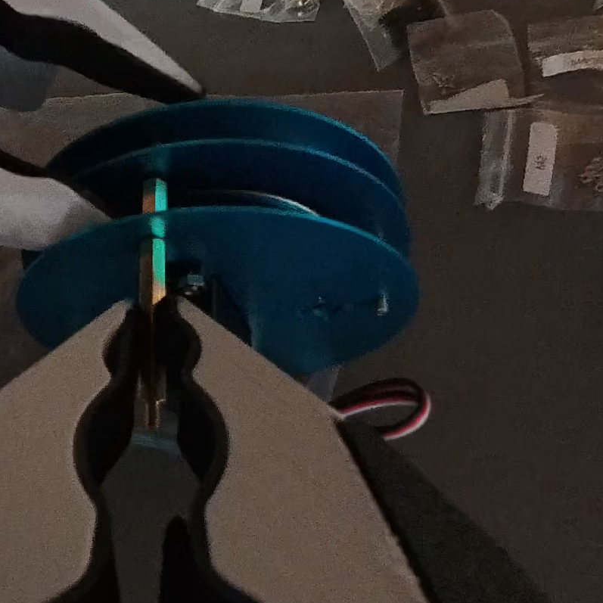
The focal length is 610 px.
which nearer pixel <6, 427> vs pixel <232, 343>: pixel <6, 427>
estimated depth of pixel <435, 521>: 8 centimeters
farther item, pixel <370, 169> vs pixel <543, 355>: pixel <543, 355>
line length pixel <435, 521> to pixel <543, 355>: 18 centimeters
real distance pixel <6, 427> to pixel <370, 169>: 12 centimeters
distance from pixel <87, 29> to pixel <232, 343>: 9 centimeters
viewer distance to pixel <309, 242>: 15 centimeters
